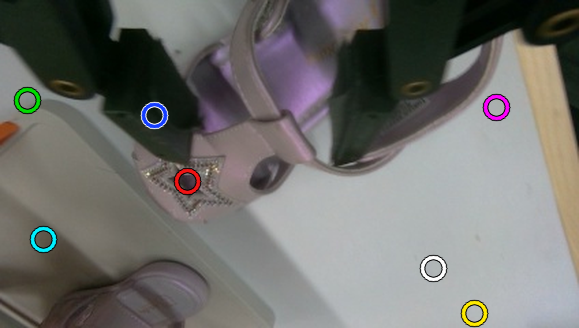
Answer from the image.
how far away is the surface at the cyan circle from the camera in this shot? approx. 23.4 cm
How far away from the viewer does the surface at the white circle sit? approx. 19.4 cm
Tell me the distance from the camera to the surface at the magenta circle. approx. 13.8 cm
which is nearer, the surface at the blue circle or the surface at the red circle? the surface at the blue circle
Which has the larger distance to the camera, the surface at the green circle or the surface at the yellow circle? the surface at the yellow circle
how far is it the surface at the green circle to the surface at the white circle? approx. 27.5 cm
